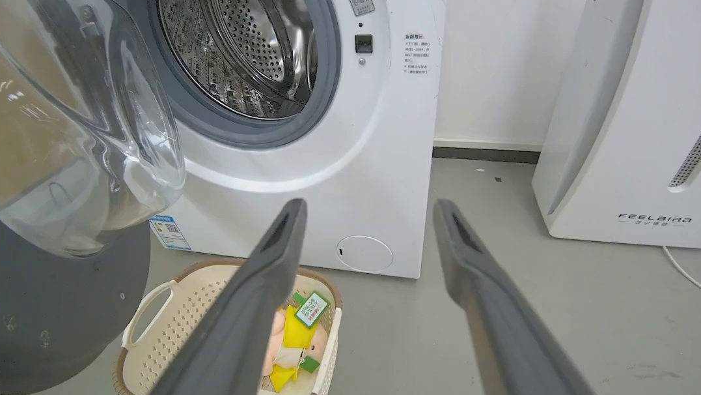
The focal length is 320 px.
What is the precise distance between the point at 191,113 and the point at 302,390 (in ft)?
1.622

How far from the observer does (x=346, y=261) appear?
669mm

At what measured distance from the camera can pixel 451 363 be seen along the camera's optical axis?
558mm

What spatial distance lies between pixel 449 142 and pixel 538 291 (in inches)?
20.08

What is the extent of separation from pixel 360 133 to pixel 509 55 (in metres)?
0.584

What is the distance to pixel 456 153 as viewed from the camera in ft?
3.324

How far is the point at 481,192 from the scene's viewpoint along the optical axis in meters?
0.907

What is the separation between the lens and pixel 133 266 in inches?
12.15

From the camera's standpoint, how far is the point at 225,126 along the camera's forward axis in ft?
1.842

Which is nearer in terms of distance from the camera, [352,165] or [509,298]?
[509,298]

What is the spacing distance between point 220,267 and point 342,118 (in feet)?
1.132

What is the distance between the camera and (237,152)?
56.8 centimetres

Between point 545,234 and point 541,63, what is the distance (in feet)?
1.460

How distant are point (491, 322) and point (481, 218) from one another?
0.819m

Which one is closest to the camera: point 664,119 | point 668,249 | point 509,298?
point 509,298

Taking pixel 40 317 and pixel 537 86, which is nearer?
pixel 40 317

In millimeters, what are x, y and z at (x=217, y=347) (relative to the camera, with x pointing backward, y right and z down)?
(-64, -26, 29)

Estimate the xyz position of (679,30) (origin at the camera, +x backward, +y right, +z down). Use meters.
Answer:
(-0.416, 0.478, -0.243)

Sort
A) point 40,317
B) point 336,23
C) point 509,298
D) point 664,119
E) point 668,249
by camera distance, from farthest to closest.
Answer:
point 668,249 > point 664,119 > point 336,23 > point 40,317 > point 509,298

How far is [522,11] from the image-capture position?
74.1cm

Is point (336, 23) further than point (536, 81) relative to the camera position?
No

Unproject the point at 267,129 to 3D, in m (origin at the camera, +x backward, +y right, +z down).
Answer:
(-0.543, -0.140, -0.115)

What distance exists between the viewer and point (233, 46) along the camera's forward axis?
806 mm
